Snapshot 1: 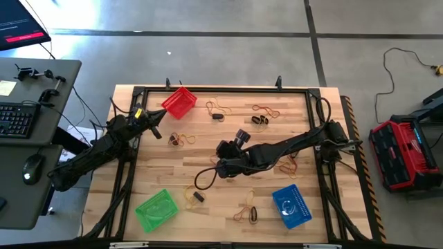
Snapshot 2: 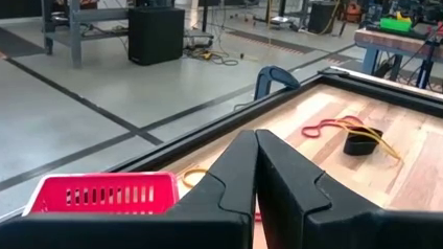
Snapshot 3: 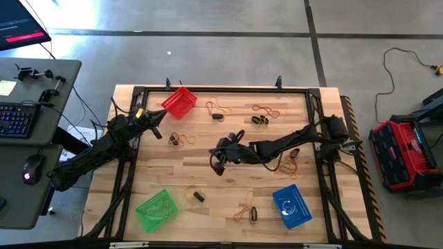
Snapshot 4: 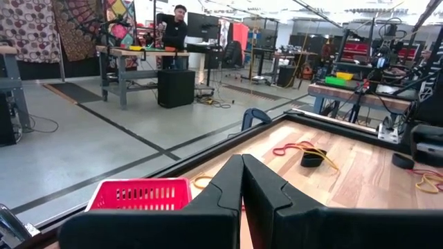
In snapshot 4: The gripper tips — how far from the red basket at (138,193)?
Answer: 22.6 centimeters.
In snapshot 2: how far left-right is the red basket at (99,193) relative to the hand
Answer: Left 12.0 centimeters.
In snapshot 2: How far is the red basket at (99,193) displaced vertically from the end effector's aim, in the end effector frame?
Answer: Down 12.8 centimeters.
